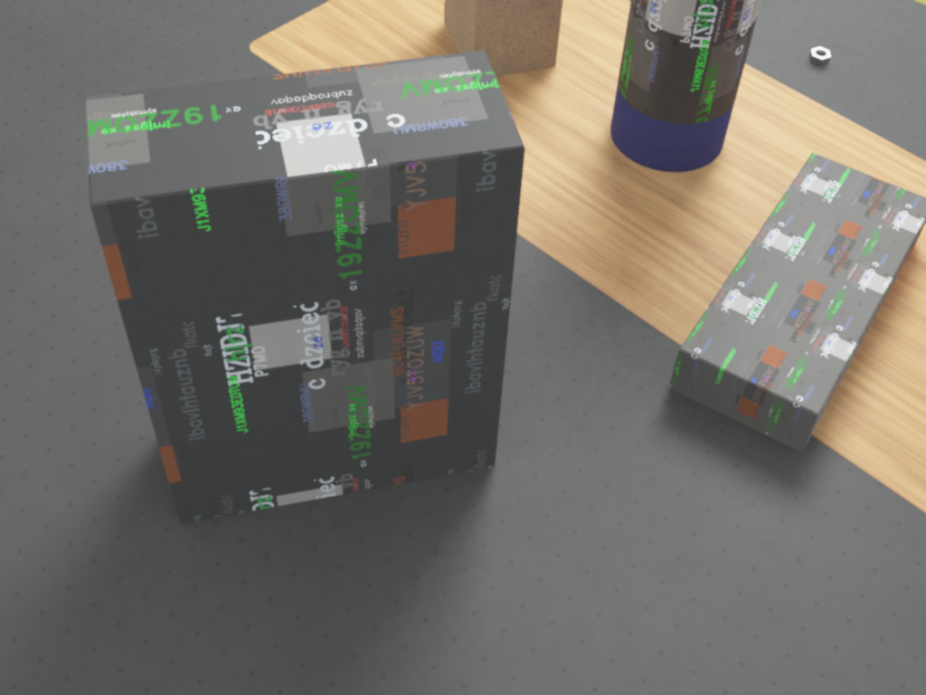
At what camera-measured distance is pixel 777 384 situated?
24.04 inches

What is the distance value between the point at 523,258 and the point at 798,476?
20.7cm

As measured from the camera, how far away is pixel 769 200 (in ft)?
2.46

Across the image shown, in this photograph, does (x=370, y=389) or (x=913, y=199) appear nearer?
(x=370, y=389)

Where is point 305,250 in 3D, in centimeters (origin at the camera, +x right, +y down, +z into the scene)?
(-6.2, -3.8, 46.2)

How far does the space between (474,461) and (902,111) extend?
1.394 feet

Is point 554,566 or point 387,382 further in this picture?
point 554,566

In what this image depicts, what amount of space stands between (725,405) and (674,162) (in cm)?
19.6

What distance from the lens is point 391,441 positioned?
0.57 m

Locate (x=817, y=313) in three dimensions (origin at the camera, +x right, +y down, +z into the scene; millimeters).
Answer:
(194, -18, 643)

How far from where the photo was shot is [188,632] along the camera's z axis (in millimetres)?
549

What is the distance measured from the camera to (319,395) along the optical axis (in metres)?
0.53

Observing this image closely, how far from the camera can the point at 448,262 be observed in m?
0.49

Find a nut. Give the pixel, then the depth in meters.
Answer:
[819,56], 0.840 meters

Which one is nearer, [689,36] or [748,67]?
[689,36]

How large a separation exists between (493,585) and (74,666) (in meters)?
0.20

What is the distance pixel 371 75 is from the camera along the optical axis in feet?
1.55

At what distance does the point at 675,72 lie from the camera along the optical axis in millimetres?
707
